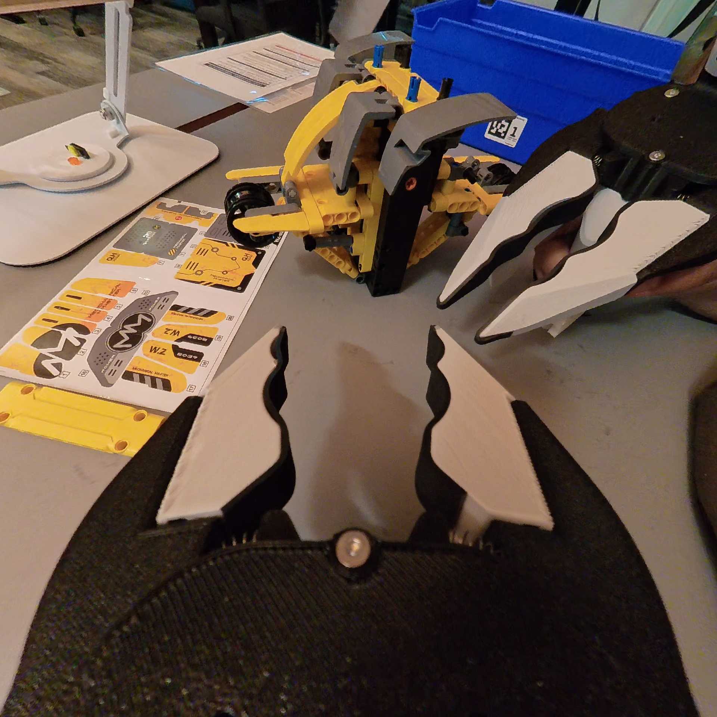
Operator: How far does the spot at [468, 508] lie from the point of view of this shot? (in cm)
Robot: approx. 6.4 cm
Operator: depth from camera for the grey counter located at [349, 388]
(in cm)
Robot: approx. 19.4 cm
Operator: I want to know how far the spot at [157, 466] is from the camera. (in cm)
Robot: approx. 7.0 cm
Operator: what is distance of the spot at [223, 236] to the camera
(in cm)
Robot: approx. 25.8 cm
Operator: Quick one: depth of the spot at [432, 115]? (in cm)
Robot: approx. 13.2 cm
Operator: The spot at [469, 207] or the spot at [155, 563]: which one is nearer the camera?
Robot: the spot at [155, 563]
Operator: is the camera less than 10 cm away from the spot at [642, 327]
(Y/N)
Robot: N
